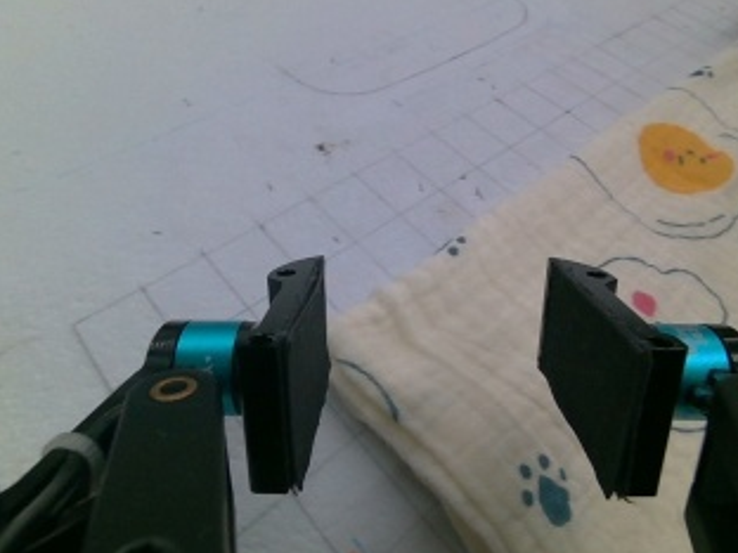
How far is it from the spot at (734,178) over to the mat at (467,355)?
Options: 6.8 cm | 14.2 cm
14.2 cm
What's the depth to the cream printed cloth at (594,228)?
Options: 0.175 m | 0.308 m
0.175 m
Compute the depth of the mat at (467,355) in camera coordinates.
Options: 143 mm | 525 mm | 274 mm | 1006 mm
143 mm
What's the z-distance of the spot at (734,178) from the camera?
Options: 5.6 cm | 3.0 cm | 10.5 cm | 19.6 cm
19.6 cm
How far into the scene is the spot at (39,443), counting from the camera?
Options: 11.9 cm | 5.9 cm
11.9 cm
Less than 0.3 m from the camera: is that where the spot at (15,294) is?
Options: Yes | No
Yes
